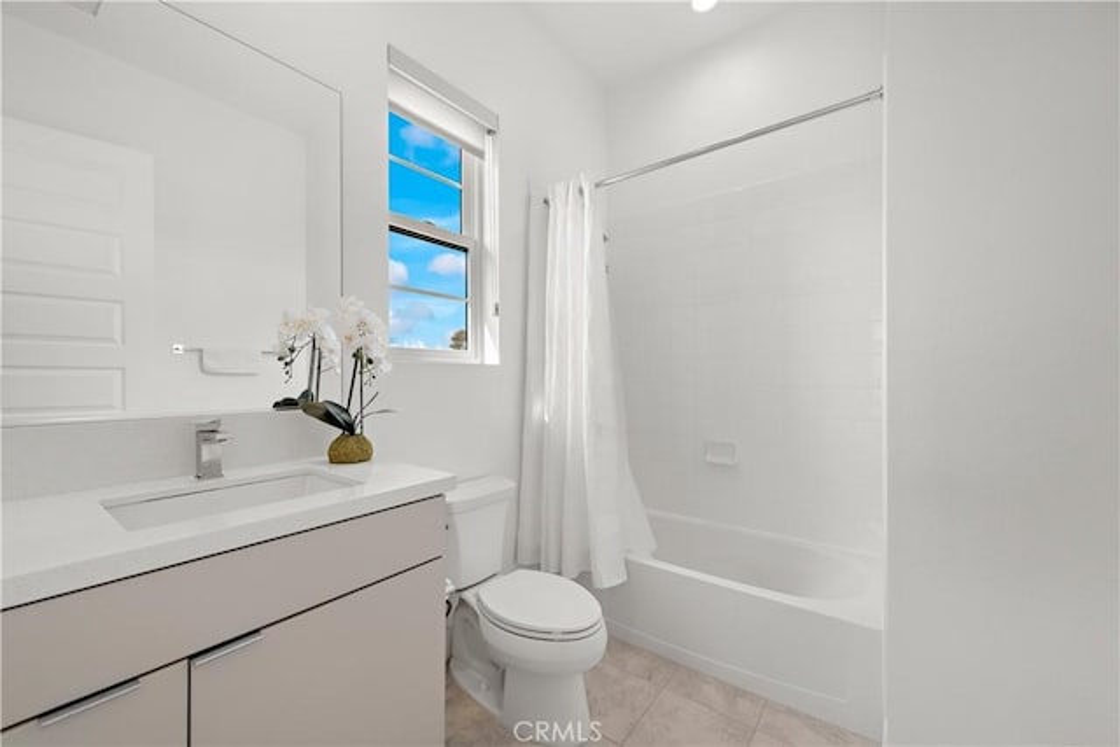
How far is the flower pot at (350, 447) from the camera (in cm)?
132.0
